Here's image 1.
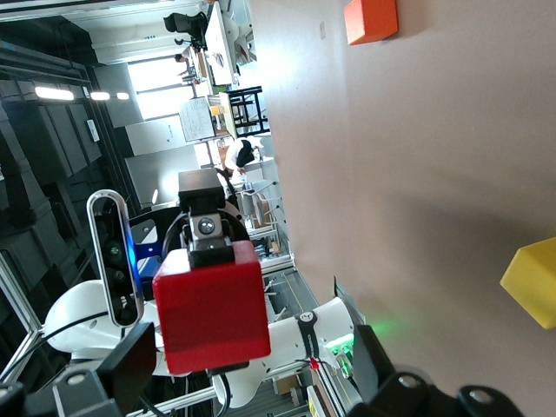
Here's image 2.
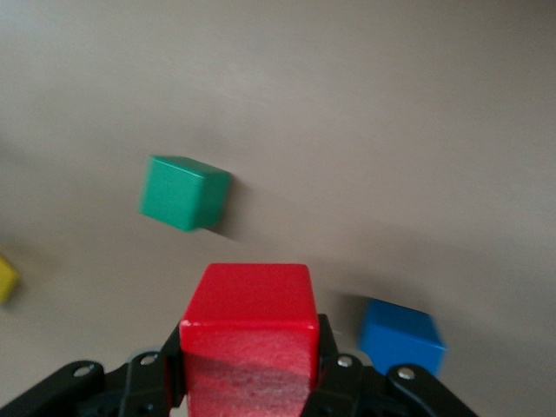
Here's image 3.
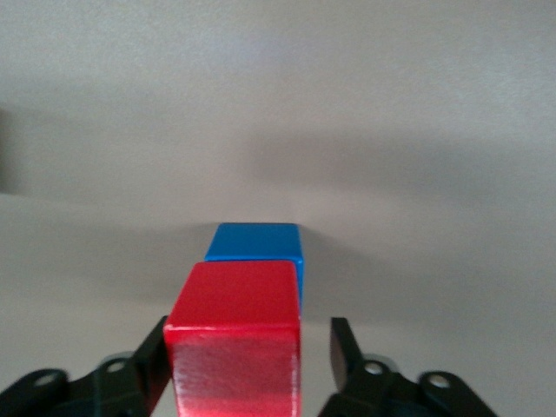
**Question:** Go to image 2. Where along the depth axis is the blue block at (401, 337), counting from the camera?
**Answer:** The camera is 8.8 in from the blue block at (401, 337).

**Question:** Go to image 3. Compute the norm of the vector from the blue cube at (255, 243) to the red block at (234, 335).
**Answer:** Roughly 2.6 in in a straight line.

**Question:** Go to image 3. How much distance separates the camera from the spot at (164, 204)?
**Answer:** That's 8.0 in.

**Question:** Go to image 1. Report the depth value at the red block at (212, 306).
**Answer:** Depth: 6.6 in.

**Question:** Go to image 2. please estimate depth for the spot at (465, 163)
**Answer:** The camera is 9.6 in from the spot at (465, 163).

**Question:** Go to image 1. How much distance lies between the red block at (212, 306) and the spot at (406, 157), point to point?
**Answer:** Close to 15.6 in.

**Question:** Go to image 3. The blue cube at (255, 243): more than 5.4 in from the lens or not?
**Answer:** Yes.

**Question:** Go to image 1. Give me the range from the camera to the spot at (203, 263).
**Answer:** Depth: 6.9 in.

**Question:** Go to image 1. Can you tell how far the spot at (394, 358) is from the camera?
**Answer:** Looks like 27.4 in.

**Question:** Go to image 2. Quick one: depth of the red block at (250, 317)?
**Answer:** Somewhere near 4.9 in.

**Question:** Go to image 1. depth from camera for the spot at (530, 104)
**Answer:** The camera is 11.1 in from the spot at (530, 104).

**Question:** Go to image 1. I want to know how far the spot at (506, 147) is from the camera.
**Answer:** Roughly 12.4 in.

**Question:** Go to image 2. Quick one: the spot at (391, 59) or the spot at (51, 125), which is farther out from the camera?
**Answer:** The spot at (51, 125) sits farther back.

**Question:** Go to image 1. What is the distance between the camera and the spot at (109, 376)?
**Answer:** It's about 4.4 in away.

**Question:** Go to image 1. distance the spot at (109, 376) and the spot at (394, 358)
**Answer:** Straight line: 27.7 in.

